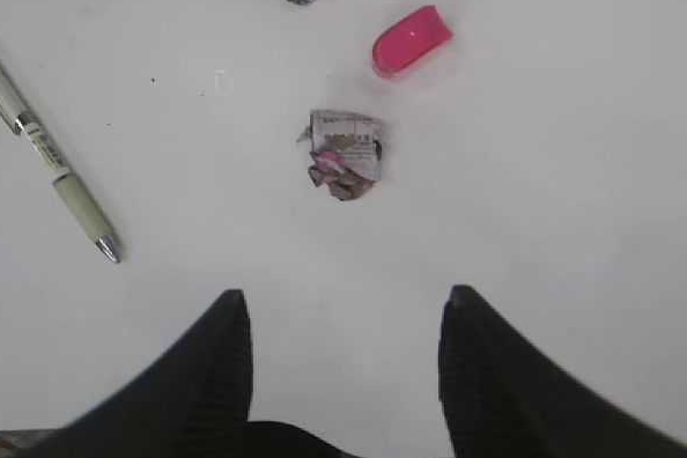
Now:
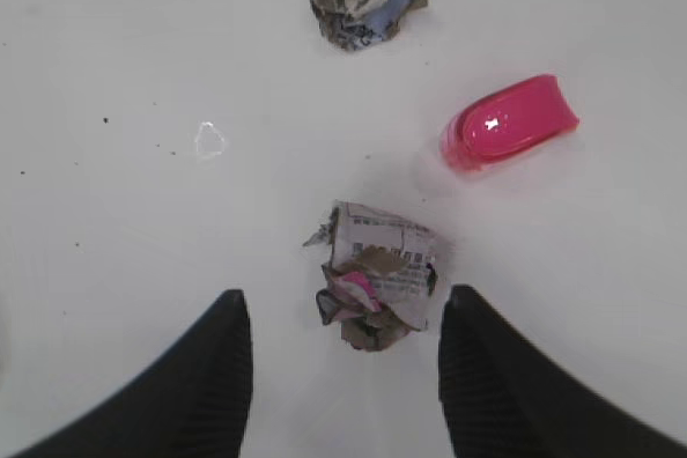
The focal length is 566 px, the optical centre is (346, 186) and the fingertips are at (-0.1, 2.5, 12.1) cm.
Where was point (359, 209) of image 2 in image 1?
[326, 113]
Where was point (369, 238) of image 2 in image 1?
[334, 130]
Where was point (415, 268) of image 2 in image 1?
[366, 144]
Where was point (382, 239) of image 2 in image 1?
[342, 130]
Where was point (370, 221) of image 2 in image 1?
[333, 119]
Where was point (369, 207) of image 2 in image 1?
[332, 110]
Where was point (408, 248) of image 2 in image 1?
[359, 132]
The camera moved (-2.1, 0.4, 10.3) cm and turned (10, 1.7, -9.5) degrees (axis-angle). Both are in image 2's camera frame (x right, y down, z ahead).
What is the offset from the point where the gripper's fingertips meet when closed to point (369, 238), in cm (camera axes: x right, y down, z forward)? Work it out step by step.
Match in image 1: (334, 130)
Lens distortion: small
Corrected for the turn = (334, 130) rotated by (-10, -1.7, 9.5) degrees = (318, 226)
Shift in x = 318 - 369 = -51 px
Pixels from centre = 318 - 346 = -28 px
Depth = (focal length · move right - pixels from centre · move ahead) / shift = (566 · (-2.1) - (-28) · 10.3) / (-51) = (-1188.6 - (-288.4)) / (-51) = -900.2 / (-51) = 17.7 cm
Right of the camera = (x - centre x) · depth / focal length = (369 - 346) · 17.7 / 566 = 0.7 cm
Down from the camera = (y - centre y) · depth / focal length = (238 - 186) · 17.7 / 566 = 1.6 cm
From the fingertips = (right, down, depth) - fingertips = (0.7, 1.6, 17.7) - (-0.1, 2.5, 12.1) = (0.8, -0.9, 5.6) cm
Between the fingers? no
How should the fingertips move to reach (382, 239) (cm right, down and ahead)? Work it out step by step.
Match in image 1: (342, 130)
Lens distortion: small
Corrected for the turn = (342, 130) rotated by (-10, -1.7, 9.5) degrees = (326, 227)
Shift in x = 326 - 382 = -56 px
Pixels from centre = 326 - 346 = -20 px
Depth = (focal length · move right - pixels from centre · move ahead) / shift = (566 · (-2.1) - (-20) · 10.3) / (-56) = (-1188.6 - (-206)) / (-56) = -982.6 / (-56) = 17.5 cm
Right of the camera = (x - centre x) · depth / focal length = (382 - 346) · 17.5 / 566 = 1.1 cm
Down from the camera = (y - centre y) · depth / focal length = (239 - 186) · 17.5 / 566 = 1.6 cm
From the fingertips = (right, down, depth) - fingertips = (1.1, 1.6, 17.5) - (-0.1, 2.5, 12.1) = (1.2, -0.9, 5.4) cm
Between the fingers? no
